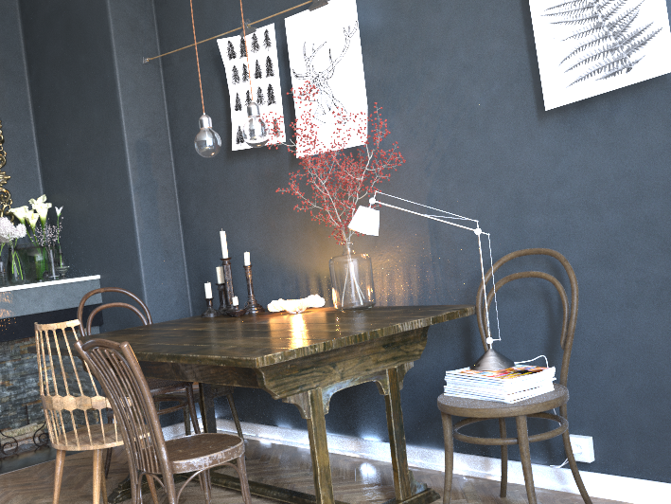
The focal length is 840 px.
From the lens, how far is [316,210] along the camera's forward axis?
4021 millimetres

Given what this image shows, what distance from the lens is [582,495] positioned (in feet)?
9.60

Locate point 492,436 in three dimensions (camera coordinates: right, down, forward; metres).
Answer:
(0.64, 0.75, 3.41)

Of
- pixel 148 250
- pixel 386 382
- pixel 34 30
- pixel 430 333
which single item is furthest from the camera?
pixel 34 30

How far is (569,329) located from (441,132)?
3.28ft

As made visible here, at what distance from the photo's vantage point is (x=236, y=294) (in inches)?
179

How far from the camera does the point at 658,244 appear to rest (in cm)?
284

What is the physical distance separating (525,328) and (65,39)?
10.9 feet

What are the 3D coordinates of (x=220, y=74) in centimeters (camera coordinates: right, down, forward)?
(-61, -94, 445)

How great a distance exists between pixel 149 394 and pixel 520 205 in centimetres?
156

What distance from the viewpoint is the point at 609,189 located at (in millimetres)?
2952

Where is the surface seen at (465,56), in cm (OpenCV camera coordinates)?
(51, -76, 333)

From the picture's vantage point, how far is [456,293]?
137 inches

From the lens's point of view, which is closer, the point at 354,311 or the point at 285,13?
the point at 354,311

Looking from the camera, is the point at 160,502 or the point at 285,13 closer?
the point at 160,502

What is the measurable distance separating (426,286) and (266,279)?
1.07 metres

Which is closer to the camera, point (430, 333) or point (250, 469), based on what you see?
point (430, 333)

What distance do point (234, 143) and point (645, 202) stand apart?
2.11 m

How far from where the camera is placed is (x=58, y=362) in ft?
17.4

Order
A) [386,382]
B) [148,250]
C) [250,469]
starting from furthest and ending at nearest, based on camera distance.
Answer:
[148,250] > [250,469] > [386,382]

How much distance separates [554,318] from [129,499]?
77.7 inches

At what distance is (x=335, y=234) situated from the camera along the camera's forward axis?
394cm

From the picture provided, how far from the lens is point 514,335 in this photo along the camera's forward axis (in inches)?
129
